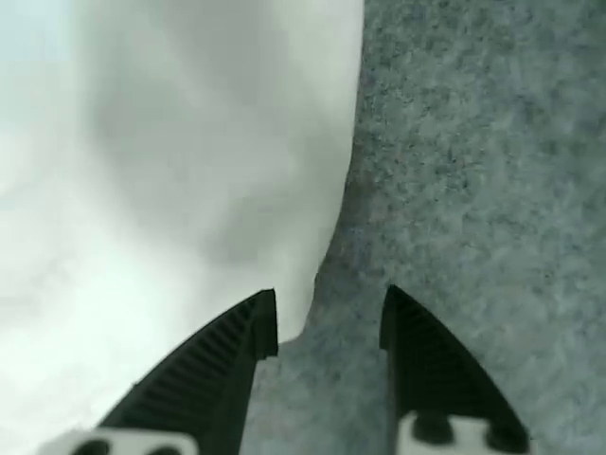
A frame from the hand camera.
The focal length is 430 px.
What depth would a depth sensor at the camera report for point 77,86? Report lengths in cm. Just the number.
15.0
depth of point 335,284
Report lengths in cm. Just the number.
16.7
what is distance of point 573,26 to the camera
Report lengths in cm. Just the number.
13.8
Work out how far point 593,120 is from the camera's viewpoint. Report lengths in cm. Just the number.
14.5
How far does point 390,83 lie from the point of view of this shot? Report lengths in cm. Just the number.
14.6
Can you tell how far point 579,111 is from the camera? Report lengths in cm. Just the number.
14.5
